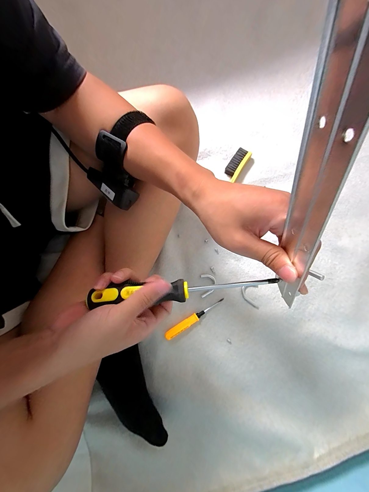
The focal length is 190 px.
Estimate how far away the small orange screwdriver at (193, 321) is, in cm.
35.2
